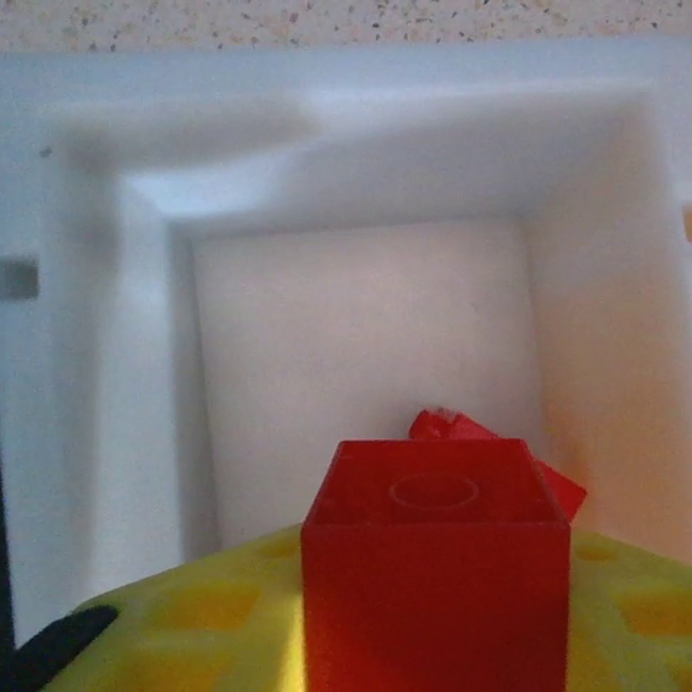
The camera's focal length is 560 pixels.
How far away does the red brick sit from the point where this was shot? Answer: 2.7 in.
